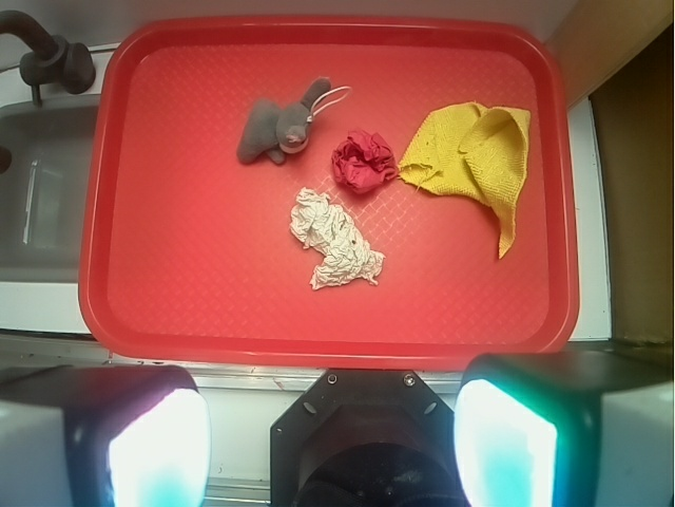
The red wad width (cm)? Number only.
5.0
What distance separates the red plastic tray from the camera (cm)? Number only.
29.6
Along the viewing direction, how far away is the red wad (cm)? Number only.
27.1
